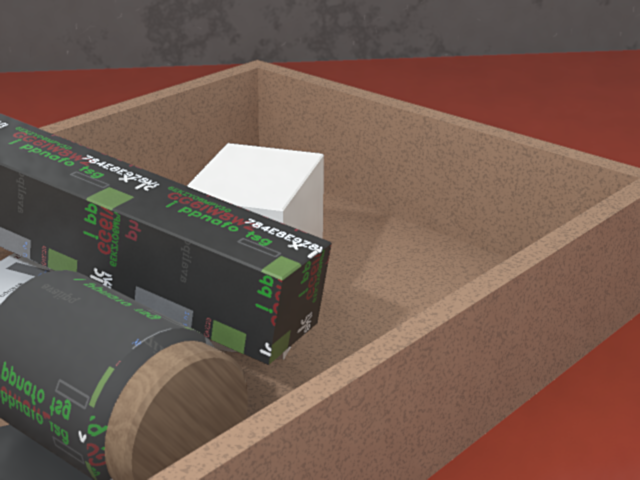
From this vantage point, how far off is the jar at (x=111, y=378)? 42.8 cm.
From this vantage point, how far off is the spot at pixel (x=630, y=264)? 58.7 cm.
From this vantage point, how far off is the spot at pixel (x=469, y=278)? 64.5 cm.
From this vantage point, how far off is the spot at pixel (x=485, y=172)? 65.9 cm.
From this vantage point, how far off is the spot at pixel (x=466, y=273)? 65.0 cm.
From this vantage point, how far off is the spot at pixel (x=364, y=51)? 102.5 cm.
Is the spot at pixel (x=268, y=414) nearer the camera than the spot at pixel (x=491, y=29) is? Yes.
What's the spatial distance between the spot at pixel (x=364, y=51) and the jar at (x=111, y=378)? 64.7 cm.
